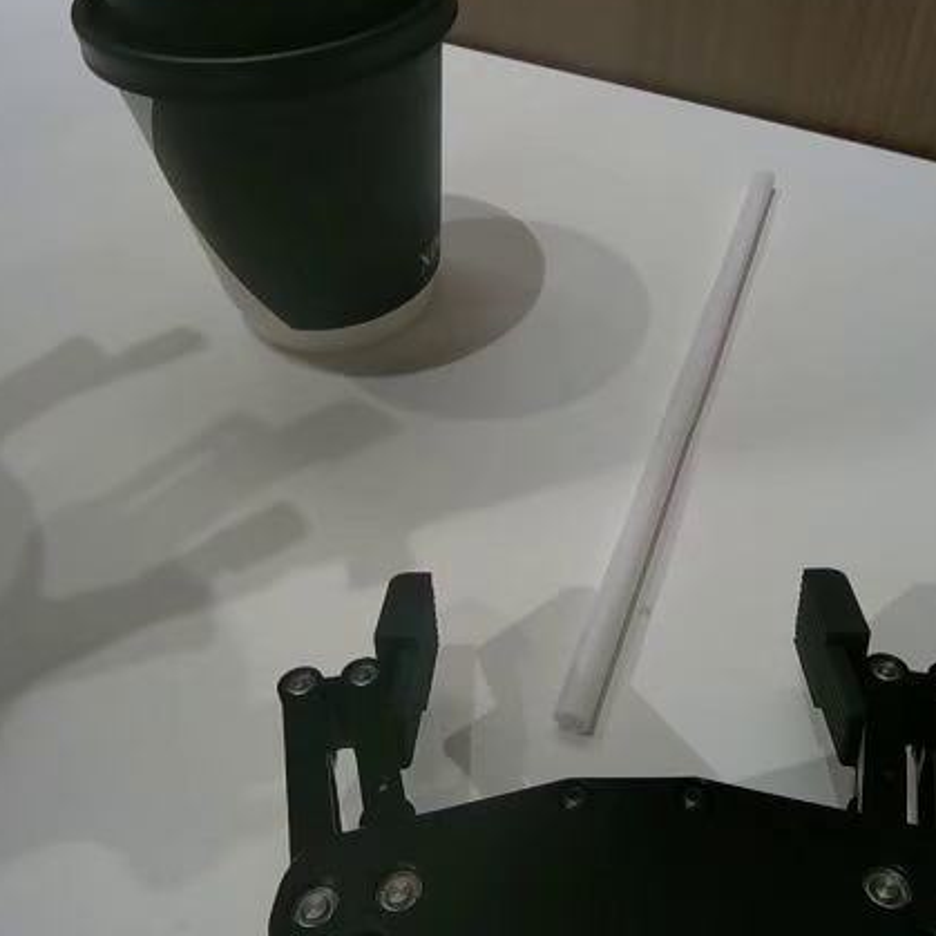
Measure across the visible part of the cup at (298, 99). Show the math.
Physical span ≈ 8.2 cm
Edge pixels: (168, 180), (457, 1)
Span in the image = √((457 - 168)² + (180 - 1)²) = 340 px
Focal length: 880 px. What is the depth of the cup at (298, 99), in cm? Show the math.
Depth = focal length · physical span / span in the image = 880 · 8.2 / 340 = 21.2 cm
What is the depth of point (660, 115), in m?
0.362
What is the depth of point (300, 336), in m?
0.254
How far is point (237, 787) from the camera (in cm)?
17.3
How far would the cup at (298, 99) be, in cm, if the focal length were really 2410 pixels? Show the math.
Depth = focal length · physical span / span in the image = 2410 · 8.2 / 340 = 58.1 cm
